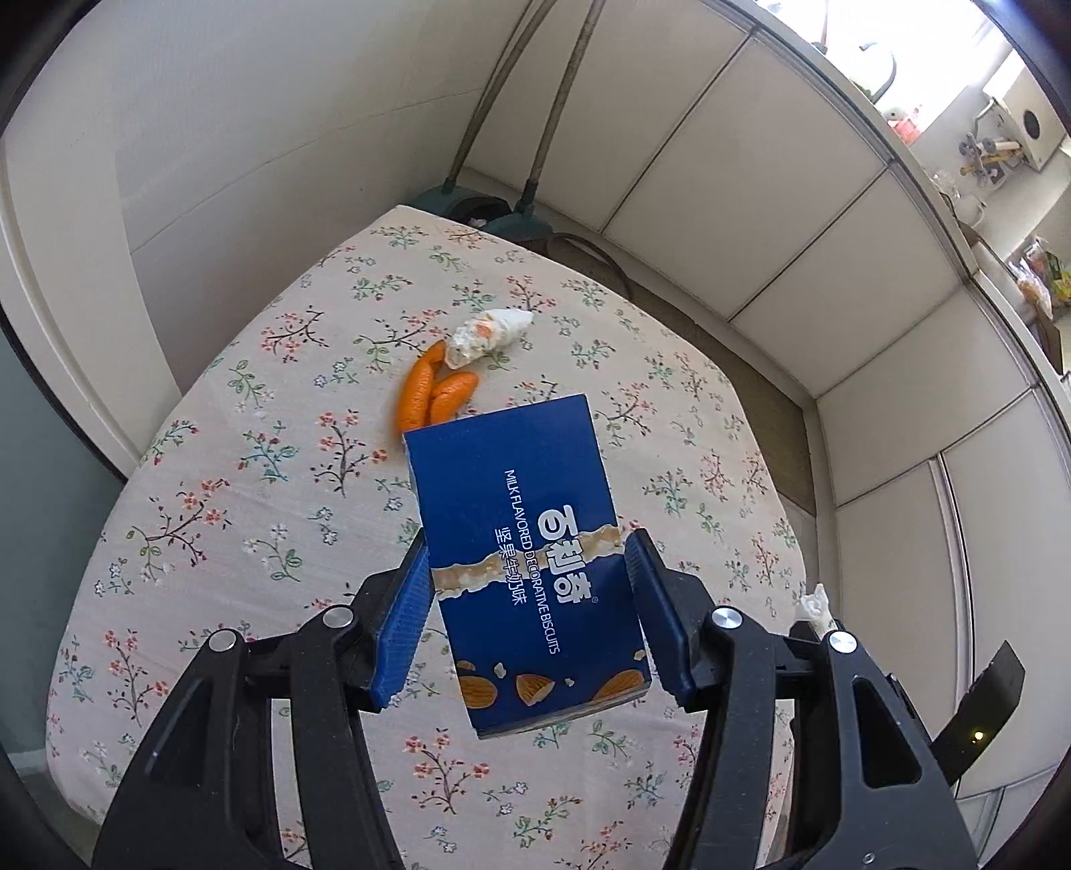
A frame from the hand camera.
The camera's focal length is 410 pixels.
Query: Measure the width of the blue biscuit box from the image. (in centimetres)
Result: 5.1
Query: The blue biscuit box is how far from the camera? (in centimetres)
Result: 10.4
